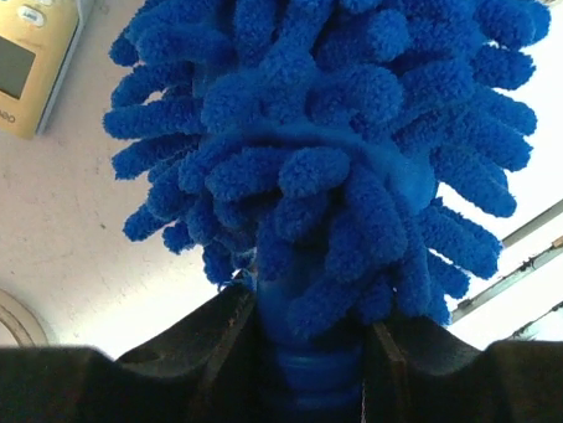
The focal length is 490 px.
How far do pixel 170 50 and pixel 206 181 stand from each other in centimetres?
2.8

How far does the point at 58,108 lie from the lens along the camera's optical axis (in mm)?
244

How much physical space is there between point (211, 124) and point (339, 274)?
39mm

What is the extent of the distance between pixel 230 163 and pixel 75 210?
183mm

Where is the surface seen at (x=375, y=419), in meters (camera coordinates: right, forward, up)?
(0.017, 0.089, -0.038)

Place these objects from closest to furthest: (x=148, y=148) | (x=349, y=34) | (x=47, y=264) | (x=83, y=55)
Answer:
(x=349, y=34) < (x=148, y=148) < (x=83, y=55) < (x=47, y=264)

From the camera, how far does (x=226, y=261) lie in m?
0.125

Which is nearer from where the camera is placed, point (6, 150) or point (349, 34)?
point (349, 34)

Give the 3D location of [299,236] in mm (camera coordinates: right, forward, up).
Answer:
(4, 97, -5)

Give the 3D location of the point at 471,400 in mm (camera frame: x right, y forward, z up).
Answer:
(17, 44, -17)

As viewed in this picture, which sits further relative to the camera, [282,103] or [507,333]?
[507,333]

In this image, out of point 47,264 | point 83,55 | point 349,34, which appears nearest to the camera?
point 349,34

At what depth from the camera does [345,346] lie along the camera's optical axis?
4.09 inches

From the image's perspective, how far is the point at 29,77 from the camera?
0.228 m

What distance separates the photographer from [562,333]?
9.55 inches

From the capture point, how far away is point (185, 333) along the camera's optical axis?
9.0 centimetres

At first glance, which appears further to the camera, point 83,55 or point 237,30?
point 83,55

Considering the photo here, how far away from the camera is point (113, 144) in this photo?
0.245 m

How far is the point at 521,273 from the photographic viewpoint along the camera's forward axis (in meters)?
0.239

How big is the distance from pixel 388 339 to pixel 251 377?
0.031m

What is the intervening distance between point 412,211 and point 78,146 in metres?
0.195

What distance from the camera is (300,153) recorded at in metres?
0.093
